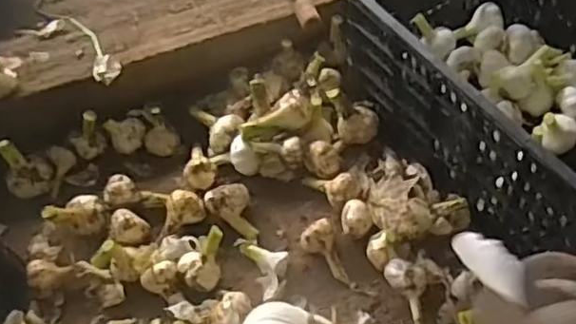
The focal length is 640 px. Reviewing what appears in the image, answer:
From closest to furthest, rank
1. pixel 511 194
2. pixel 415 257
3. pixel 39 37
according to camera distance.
pixel 511 194, pixel 415 257, pixel 39 37

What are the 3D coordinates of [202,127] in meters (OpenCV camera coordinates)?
(-0.130, -0.051, 0.996)

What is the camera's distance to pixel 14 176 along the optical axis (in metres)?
0.957

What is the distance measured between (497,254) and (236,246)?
61.8 cm

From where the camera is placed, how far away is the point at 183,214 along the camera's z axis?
872 millimetres

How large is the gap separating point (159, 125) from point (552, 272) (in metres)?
0.796

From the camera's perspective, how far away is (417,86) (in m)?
0.797

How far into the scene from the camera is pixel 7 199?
39.74 inches

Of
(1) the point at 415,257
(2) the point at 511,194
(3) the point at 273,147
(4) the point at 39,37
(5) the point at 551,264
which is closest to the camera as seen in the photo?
(5) the point at 551,264

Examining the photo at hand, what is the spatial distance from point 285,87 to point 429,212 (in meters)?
0.312

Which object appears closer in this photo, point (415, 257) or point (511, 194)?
point (511, 194)

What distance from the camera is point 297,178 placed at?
923 mm

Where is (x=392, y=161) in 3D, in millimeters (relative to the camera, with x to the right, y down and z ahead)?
(145, 0, 884)

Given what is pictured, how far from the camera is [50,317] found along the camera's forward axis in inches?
33.78

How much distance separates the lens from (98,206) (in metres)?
0.892

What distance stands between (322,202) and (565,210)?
352mm

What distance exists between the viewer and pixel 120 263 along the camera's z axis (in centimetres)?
83.7

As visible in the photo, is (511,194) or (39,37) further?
(39,37)

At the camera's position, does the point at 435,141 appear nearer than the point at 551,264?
No

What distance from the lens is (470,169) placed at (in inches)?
30.59

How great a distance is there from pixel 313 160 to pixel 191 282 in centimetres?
24.1

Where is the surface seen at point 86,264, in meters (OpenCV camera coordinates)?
(-0.271, 0.139, 0.866)

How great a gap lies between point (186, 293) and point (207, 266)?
4.6 centimetres
